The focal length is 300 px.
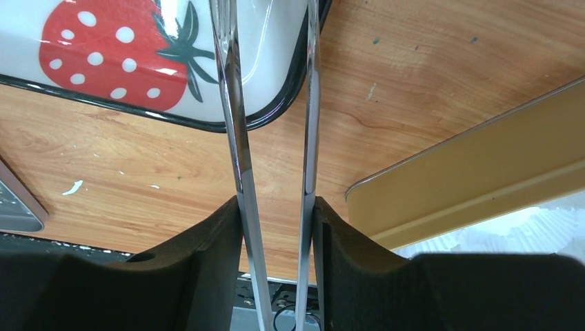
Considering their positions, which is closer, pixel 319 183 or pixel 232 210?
pixel 232 210

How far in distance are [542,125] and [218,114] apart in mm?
170

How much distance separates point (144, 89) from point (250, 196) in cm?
8.5

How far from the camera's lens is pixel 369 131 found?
0.602 ft

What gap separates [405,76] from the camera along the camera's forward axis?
15.5 centimetres

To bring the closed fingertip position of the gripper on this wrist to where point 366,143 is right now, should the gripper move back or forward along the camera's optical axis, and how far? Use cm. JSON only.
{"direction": "forward", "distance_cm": 4.2}

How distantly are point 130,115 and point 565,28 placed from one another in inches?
9.11

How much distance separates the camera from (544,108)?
15.5 centimetres

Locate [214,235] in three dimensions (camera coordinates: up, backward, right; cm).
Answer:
(-2.2, -9.3, -2.4)

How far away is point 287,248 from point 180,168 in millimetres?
141

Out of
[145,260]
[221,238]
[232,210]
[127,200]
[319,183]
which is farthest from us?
[127,200]

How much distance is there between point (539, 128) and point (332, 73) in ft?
0.36

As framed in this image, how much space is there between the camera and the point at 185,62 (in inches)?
5.93

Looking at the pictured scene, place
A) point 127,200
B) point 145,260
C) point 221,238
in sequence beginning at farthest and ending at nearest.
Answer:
point 127,200, point 221,238, point 145,260

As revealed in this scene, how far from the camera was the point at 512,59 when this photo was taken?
145 millimetres

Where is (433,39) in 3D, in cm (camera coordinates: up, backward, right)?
(5.9, -14.0, 6.8)

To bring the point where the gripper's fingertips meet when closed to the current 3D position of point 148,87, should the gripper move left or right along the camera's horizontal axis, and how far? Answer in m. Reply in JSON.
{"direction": "left", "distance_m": 0.068}

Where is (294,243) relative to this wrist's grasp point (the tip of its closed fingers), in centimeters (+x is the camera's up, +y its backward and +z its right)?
(-6.0, -14.5, 1.1)

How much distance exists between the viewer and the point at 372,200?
201 millimetres

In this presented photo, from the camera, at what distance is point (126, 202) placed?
0.831 feet

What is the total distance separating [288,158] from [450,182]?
10.0 centimetres

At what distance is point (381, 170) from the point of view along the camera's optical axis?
8.21 inches

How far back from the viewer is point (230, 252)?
0.11 meters

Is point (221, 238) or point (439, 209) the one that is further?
point (439, 209)

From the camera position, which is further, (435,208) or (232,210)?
(435,208)

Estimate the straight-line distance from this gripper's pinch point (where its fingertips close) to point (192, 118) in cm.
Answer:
6.6

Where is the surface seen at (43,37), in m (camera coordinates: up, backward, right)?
(0.062, -0.144, -0.120)
